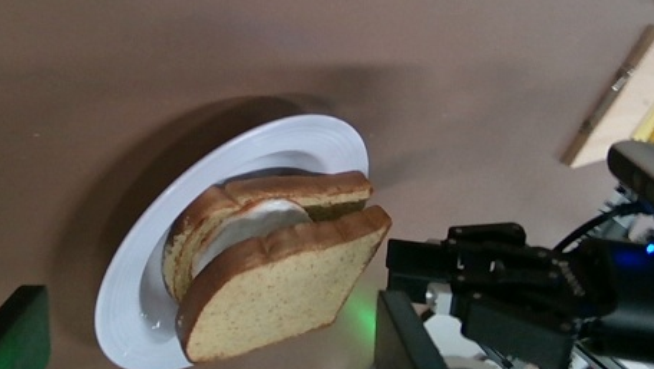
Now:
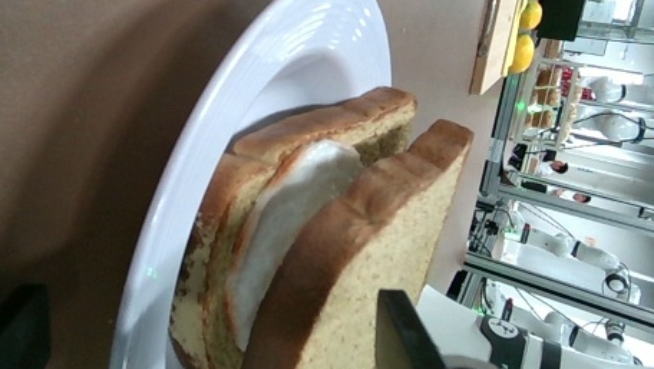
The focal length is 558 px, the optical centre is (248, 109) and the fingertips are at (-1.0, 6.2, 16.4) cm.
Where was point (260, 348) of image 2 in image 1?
[189, 296]
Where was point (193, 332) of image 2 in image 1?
[169, 274]
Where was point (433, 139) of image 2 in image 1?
[355, 219]
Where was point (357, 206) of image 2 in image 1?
[266, 245]
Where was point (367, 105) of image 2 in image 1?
[330, 184]
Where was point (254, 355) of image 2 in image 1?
[186, 299]
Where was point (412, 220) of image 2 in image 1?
[308, 264]
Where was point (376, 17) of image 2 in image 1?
[352, 136]
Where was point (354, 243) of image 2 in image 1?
[245, 265]
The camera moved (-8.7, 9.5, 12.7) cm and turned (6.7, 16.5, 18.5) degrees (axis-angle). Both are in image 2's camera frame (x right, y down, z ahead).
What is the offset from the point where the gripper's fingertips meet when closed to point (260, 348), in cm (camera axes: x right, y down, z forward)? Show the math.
Match in image 1: (189, 296)
Lens distortion: small
With the camera's turn undone = (189, 296) rotated by (-6.7, -16.5, -18.5) degrees = (95, 423)
Disparity in x = 95 - 260 = -165 px
Pixels from centre = 95 - 248 = -153 px
Depth = (focal length × move right - pixels from centre × move ahead) / disparity = (558 × (-8.7) - (-153) × 12.7) / (-165) = (-4854.6 - (-1943.1)) / (-165) = -2911.5 / (-165) = 17.6 cm
Right of the camera = (x - centre x) × depth / focal length = (260 - 248) × 17.6 / 558 = 0.4 cm
Down from the camera = (y - centre y) × depth / focal length = (348 - 109) × 17.6 / 558 = 7.5 cm
From the fingertips = (right, down, depth) - fingertips = (0.4, 7.5, 17.6) - (-1.0, 6.2, 16.4) = (1.4, 1.3, 1.2) cm
If I closed now, would that point be between the fingertips? maybe
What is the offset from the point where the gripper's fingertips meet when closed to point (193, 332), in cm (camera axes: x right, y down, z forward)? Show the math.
Match in image 1: (169, 274)
Lens distortion: small
With the camera's turn undone = (169, 274) rotated by (-6.7, -16.5, -18.5) degrees = (66, 409)
Disparity in x = 66 - 193 = -127 px
Pixels from centre = 66 - 248 = -182 px
Depth = (focal length × move right - pixels from centre × move ahead) / disparity = (558 × (-8.7) - (-182) × 12.7) / (-127) = (-4854.6 - (-2311.4)) / (-127) = -2543.2 / (-127) = 20.0 cm
Right of the camera = (x - centre x) × depth / focal length = (193 - 248) × 20.0 / 558 = -2.0 cm
Down from the camera = (y - centre y) × depth / focal length = (332 - 109) × 20.0 / 558 = 8.0 cm
From the fingertips = (right, down, depth) - fingertips = (-2.0, 8.0, 20.0) - (-1.0, 6.2, 16.4) = (-1.0, 1.8, 3.6) cm
If I closed now, would that point be between the fingertips? no
